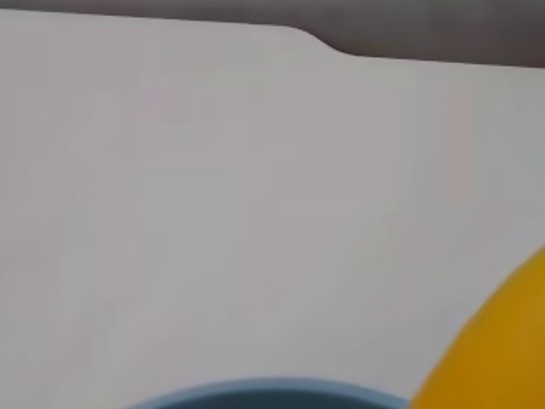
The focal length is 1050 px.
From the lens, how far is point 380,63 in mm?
549

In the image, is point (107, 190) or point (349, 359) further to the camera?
point (107, 190)

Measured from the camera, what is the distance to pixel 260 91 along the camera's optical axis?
559 mm

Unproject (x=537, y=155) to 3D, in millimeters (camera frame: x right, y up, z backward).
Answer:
(118, 22, -462)

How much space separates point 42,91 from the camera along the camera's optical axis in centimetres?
61.9

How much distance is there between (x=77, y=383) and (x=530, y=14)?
0.927ft

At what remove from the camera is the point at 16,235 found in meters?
0.519

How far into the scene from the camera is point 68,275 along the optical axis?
1.596 ft

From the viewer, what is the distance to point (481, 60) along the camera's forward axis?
0.560 meters

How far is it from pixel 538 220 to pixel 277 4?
0.782 feet

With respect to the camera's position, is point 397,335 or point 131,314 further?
point 131,314

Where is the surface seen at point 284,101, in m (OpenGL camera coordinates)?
(0.006, 0.053, -0.546)

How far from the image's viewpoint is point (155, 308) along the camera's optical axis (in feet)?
1.492

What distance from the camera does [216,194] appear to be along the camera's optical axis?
0.503m

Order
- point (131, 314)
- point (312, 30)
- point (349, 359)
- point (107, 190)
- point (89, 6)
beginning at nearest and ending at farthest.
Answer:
point (349, 359)
point (131, 314)
point (107, 190)
point (312, 30)
point (89, 6)

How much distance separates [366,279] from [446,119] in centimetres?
10.7

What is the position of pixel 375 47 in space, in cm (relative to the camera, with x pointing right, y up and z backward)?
(5.8, 8.9, -59.1)

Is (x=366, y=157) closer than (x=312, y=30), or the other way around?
(x=366, y=157)

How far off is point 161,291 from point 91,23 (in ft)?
0.864

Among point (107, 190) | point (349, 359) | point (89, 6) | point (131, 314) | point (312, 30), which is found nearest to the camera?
point (349, 359)

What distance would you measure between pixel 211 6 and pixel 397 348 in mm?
301

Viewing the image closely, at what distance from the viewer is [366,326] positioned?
0.414 meters

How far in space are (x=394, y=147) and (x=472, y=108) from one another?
4.3cm
